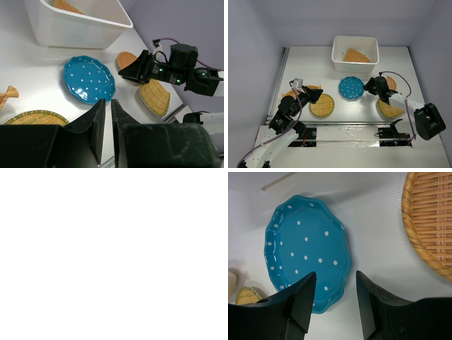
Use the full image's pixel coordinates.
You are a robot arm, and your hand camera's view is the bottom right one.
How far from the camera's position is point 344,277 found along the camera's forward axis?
0.195 m

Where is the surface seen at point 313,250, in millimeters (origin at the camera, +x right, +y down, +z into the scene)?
(-46, -11, 233)

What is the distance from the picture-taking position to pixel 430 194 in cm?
13.5

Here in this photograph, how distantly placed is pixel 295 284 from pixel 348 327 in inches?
6.01

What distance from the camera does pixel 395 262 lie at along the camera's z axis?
0.173 m

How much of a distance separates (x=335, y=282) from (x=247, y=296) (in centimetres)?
28.9

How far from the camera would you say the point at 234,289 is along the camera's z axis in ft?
1.368

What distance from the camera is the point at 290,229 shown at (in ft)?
0.834

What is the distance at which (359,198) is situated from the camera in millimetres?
188

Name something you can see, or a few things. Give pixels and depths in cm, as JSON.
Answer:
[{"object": "teal dotted plate", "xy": [305, 249], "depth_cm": 24.2}, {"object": "round woven plate", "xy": [431, 217], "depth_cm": 13.7}]

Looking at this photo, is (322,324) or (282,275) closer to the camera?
(322,324)

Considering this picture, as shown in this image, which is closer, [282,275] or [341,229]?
[341,229]

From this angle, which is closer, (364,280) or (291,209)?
(364,280)

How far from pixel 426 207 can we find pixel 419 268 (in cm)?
6.7

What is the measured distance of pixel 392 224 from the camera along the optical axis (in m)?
0.170

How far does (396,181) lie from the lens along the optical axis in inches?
6.38

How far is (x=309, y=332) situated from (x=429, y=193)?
0.951 feet

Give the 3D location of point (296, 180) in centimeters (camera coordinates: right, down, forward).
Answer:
(-7.9, -13.6, 24.4)
